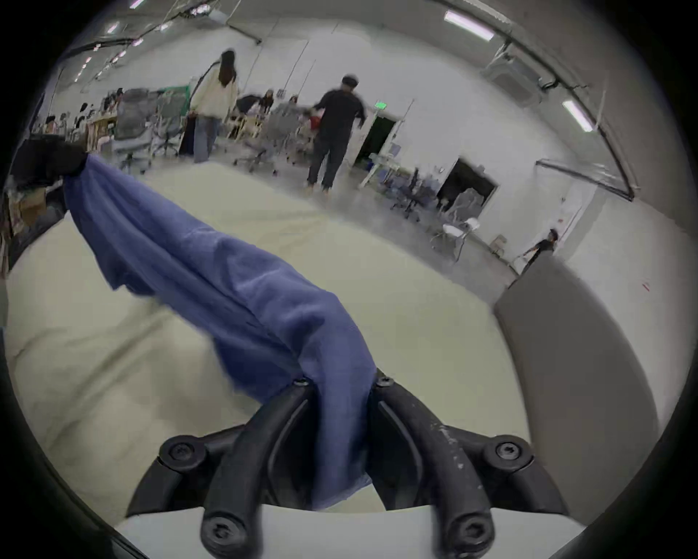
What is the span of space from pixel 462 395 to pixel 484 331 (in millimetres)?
431

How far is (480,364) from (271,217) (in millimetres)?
939

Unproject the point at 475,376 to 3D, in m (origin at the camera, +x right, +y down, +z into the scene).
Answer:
(0.409, 0.310, 0.541)

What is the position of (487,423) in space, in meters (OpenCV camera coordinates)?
(0.396, 0.411, 0.408)

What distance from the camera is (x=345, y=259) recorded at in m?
0.720

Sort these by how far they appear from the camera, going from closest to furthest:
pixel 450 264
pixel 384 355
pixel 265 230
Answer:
pixel 384 355 → pixel 265 230 → pixel 450 264

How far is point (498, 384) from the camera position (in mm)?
549

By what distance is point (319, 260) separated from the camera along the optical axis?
0.655 metres

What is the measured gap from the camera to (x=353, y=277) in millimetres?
660

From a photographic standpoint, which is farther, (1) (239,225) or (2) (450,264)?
(2) (450,264)

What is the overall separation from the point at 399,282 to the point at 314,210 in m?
0.512

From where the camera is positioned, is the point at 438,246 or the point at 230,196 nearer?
the point at 230,196

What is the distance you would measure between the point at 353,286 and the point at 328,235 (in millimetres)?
279

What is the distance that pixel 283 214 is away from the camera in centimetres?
78.4

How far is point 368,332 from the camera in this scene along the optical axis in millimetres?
511

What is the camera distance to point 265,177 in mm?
2507

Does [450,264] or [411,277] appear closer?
[411,277]

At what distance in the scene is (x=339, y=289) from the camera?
23.08 inches

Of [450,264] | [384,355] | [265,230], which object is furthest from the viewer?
[450,264]

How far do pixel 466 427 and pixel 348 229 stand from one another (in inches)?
33.87

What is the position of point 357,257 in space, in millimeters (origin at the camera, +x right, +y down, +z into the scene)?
(32, -86, 768)

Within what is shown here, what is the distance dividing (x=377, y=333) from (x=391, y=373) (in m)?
0.113

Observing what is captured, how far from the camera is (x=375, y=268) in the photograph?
76.1 cm
